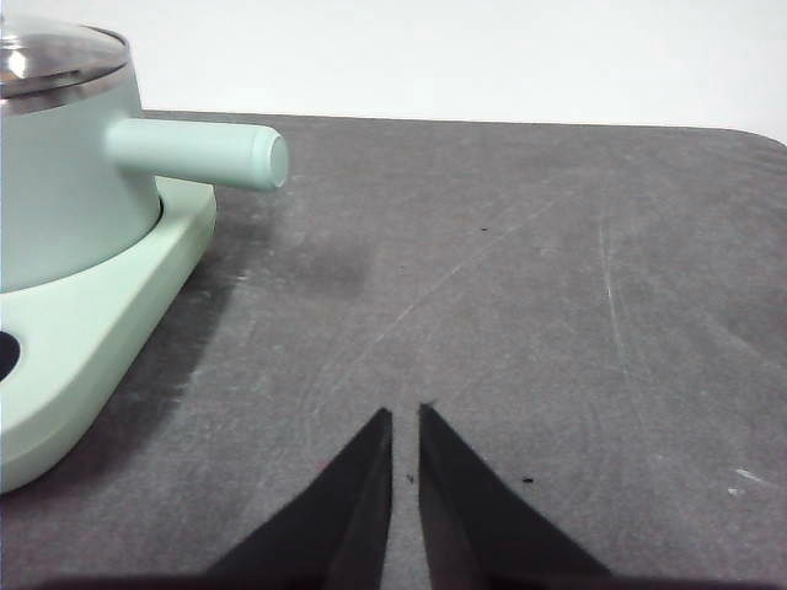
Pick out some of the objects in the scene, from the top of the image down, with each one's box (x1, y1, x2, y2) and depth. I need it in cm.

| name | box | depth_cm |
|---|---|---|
| mint green toy pot | [0, 17, 288, 293] | 25.7 |
| mint green toy stove | [0, 178, 216, 492] | 23.7 |

